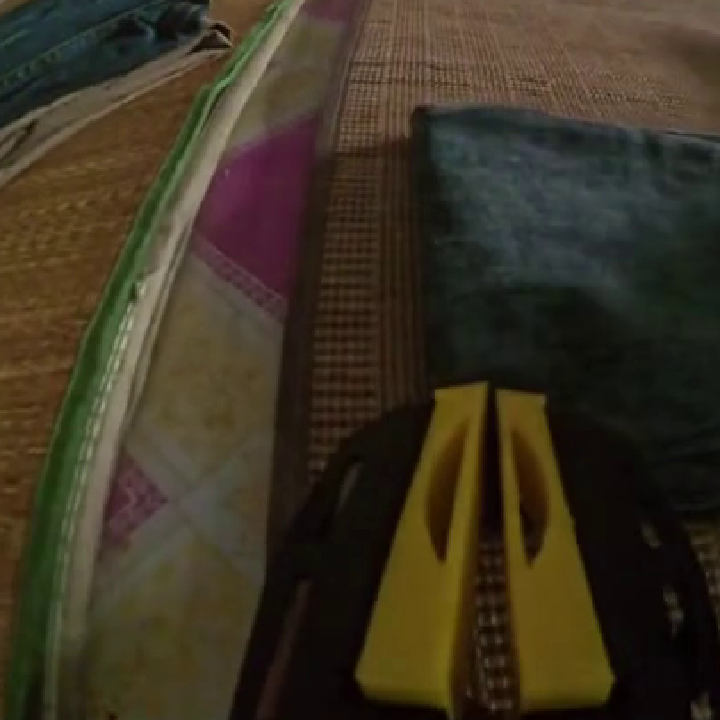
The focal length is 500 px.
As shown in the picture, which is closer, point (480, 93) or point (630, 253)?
point (630, 253)

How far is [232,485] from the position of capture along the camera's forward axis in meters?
0.220

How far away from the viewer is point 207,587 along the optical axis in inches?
7.74

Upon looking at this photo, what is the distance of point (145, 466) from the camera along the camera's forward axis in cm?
23.1

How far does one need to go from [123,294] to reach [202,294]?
0.044 meters

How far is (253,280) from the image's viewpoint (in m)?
0.285

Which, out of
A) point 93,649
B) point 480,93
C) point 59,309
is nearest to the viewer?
point 93,649

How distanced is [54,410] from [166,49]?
33.3 centimetres

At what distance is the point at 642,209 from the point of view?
264mm

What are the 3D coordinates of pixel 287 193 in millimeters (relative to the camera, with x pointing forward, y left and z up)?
(325, 50, 107)

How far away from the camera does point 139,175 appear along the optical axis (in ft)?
1.039

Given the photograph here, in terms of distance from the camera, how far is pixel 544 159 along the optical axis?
0.961ft

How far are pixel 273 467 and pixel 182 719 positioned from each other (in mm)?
112

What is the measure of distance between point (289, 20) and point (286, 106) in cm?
19.7

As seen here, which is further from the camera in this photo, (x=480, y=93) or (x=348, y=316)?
(x=480, y=93)

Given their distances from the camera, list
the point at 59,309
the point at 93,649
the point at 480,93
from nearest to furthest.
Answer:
the point at 93,649 < the point at 59,309 < the point at 480,93

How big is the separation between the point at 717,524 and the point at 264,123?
1.306ft

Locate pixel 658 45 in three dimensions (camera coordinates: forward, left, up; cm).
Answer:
(44.2, -31.2, 36.9)

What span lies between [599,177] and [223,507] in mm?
283

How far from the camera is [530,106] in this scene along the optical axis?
0.349 meters

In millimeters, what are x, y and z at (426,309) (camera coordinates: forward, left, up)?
(237, -31, 24)

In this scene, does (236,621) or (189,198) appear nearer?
(236,621)

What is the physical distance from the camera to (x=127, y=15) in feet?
1.203
